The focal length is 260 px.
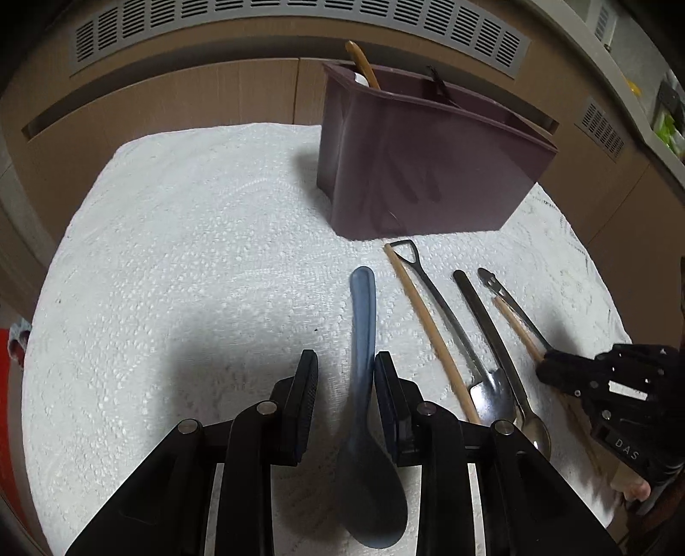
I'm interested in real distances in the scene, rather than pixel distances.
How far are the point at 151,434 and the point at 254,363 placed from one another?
76mm

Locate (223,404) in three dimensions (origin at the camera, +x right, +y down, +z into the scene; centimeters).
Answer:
(-6.2, 6.1, 11.8)

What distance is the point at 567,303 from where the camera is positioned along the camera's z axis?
0.19 m

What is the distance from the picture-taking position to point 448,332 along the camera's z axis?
0.16m

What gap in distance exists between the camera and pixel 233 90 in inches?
9.07

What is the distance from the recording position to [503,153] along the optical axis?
0.15 m

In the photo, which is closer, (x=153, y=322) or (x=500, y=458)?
(x=500, y=458)

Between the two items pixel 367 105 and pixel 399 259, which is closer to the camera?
pixel 367 105

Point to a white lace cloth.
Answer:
(192, 256)

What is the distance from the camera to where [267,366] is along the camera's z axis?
13.4 cm

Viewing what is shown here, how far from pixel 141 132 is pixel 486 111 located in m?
0.41

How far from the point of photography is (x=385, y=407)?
0.09 metres

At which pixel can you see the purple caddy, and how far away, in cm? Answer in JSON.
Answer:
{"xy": [423, 170], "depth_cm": 14.9}

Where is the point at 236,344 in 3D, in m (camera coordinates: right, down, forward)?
(-0.059, 0.032, 0.137)

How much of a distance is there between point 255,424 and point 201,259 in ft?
0.43

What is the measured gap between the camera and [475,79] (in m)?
0.25

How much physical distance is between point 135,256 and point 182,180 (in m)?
0.09

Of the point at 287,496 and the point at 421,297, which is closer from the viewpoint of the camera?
the point at 287,496

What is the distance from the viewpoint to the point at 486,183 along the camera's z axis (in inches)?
6.71

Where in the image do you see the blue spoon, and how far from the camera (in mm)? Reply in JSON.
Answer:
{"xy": [364, 342], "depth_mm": 148}
